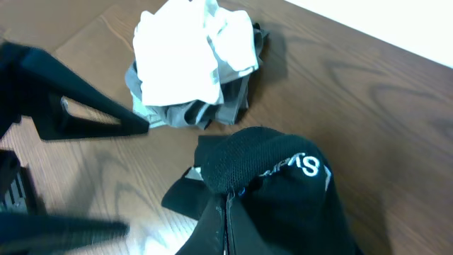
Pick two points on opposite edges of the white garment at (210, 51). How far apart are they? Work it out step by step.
Physical span: about 22.5 cm
Edges: (135, 53), (254, 50)
Apparent span = sqrt((254 - 135)^2 + (53 - 50)^2) = 119 px
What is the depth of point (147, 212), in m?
0.42
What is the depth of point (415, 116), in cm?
36.3
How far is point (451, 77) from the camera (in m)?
0.37
